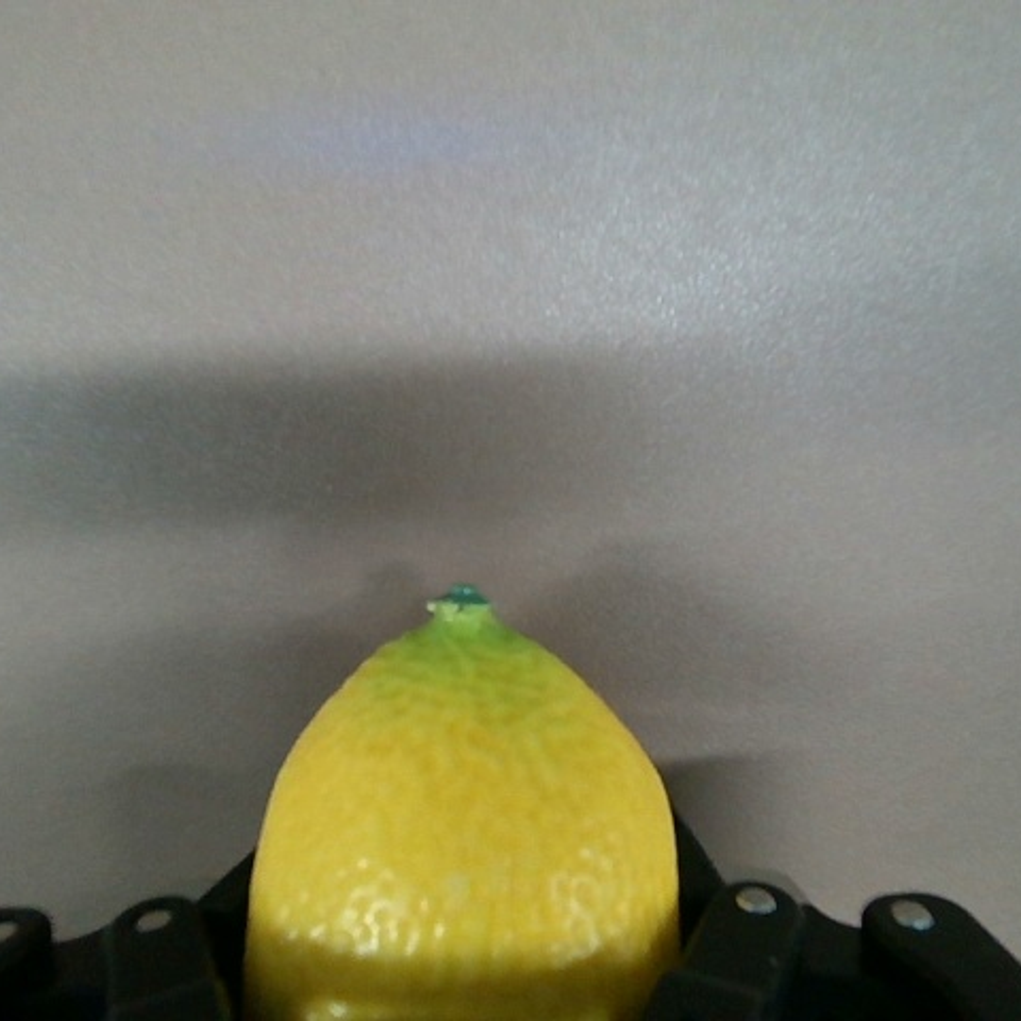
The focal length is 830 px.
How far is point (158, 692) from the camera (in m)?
0.15
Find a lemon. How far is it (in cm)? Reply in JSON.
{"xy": [464, 856], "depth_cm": 9.4}
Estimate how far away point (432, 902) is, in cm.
9.2
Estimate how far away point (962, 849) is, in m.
0.17
